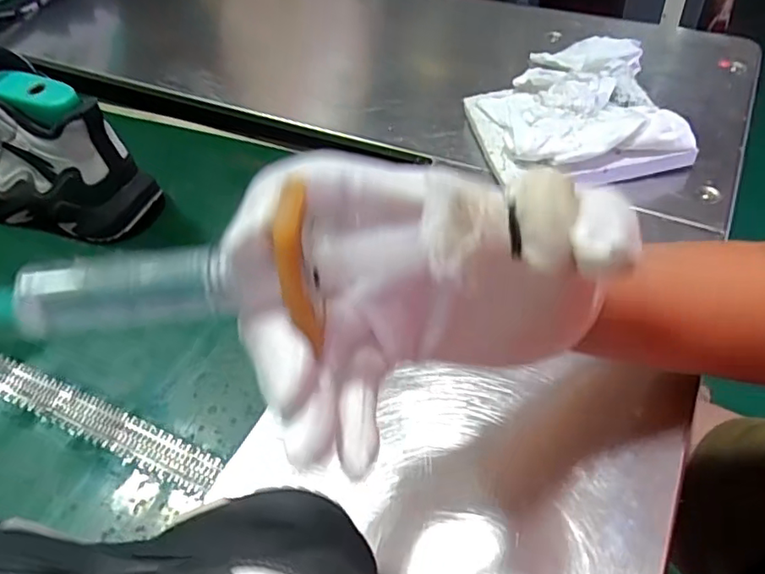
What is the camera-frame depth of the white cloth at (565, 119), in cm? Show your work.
Edge pixels: (469, 122), (689, 122)
True size across the view ≈ 19.9 cm
Apparent size = 689 − 469 = 220 px
Focal length ≈ 580 px
Depth = focal length × true size / apparent size = 580 × 19.9 / 220 = 52.5 cm
